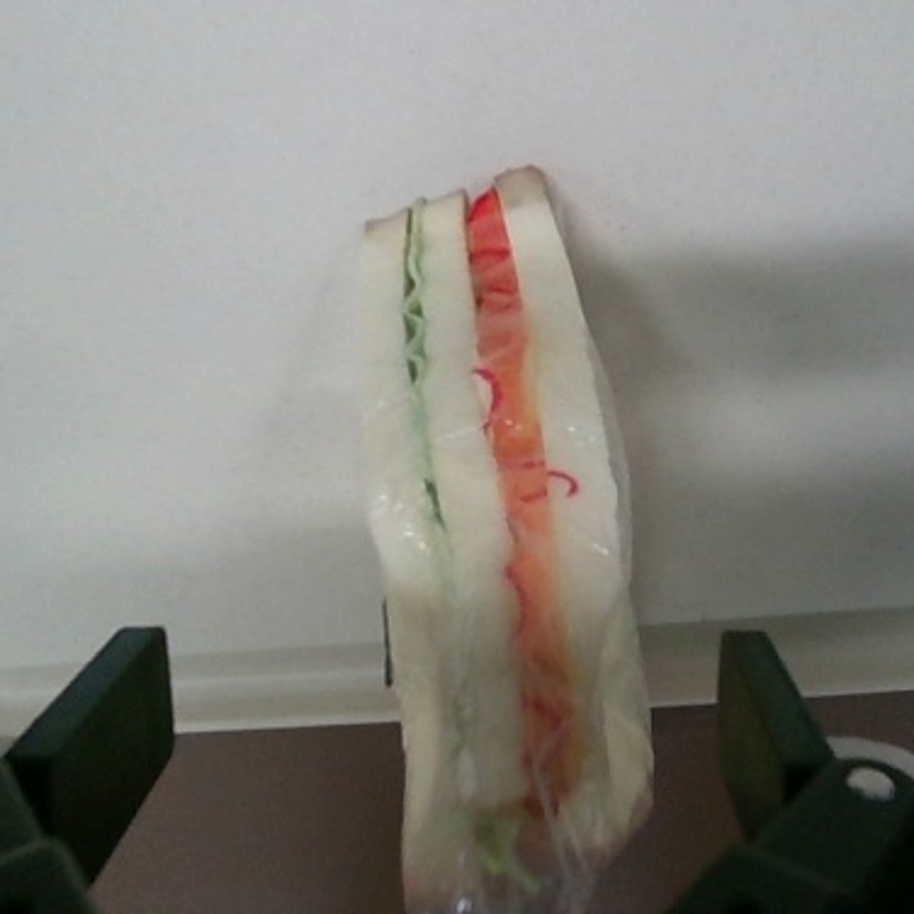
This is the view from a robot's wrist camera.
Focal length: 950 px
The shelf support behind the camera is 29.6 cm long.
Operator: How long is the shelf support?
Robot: 29.6 cm
Operator: Lateral offset direction of the point at (103, 113) relative to the TCP: left or right? Answer in a sentence.
Robot: From the hand's current position, the point at (103, 113) is to the left.
Operator: I'd like the distance from the camera to the point at (103, 113). Tell me briefly.
Robot: The point at (103, 113) is at a depth of 0.235 meters.
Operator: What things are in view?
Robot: A wrapped sandwich, gripper jaws, a pale wall and a brown surface.
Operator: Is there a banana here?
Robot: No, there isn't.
Operator: You're looking through the wrist camera. How would you move to aim straight at the wrapped sandwich at (492, 550)? Answer in a sentence.
Robot: To center the wrapped sandwich at (492, 550) on the tool axis, the gripper moves 0.007 meters to the right and 0.014 meters up.
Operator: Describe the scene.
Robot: A sandwich in clear plastic wrap stands upright in front of a plain, pale wall, with green and orange-red fillings showing between slices of white bread. Below the wall is a brown surface. Two dark gripper jaws are open on either side.
